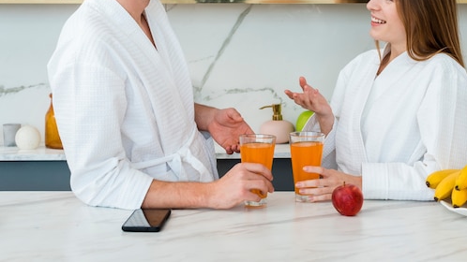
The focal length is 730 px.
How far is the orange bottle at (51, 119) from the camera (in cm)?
301.6
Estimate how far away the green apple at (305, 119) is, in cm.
313.5
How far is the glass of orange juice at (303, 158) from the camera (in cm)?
163.2
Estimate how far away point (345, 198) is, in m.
1.515
